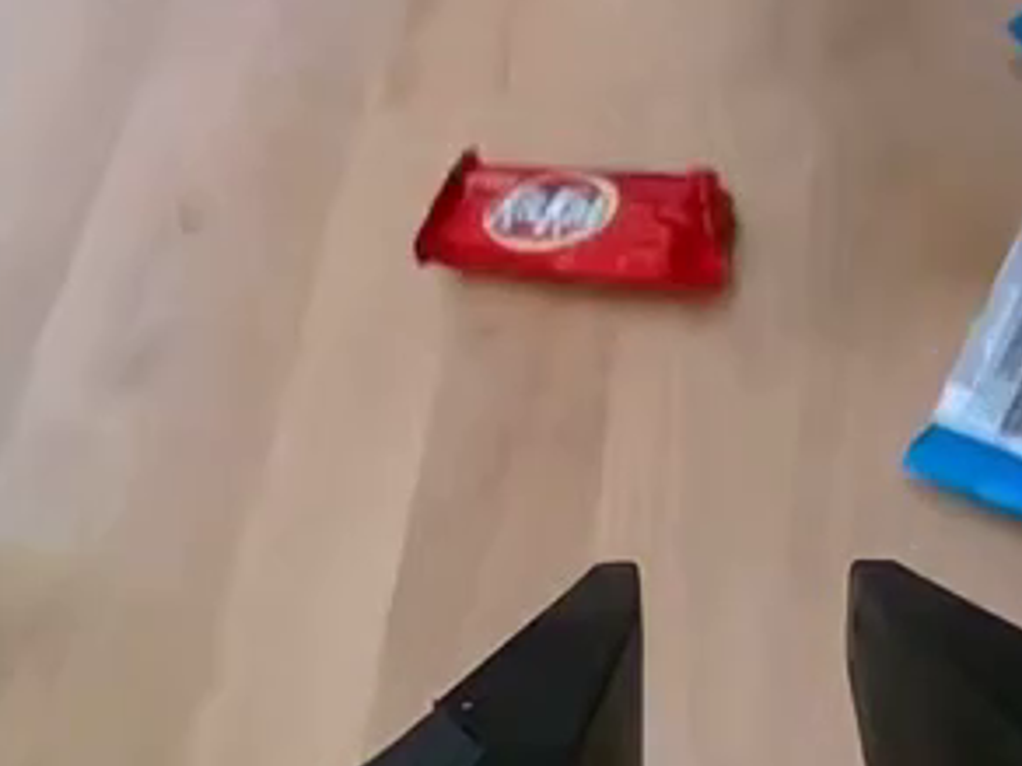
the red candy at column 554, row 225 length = 8.1 centimeters.
